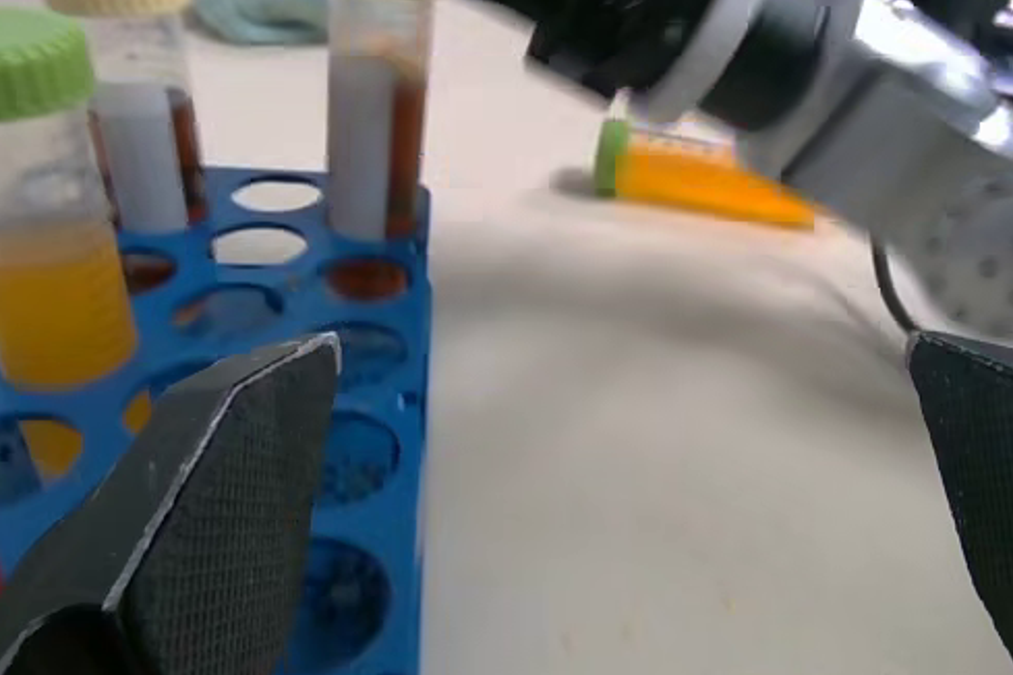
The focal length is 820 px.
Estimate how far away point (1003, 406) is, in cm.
8.1
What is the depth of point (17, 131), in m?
0.148
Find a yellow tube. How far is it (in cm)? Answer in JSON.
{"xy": [676, 172], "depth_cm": 37.4}
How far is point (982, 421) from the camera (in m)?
0.085
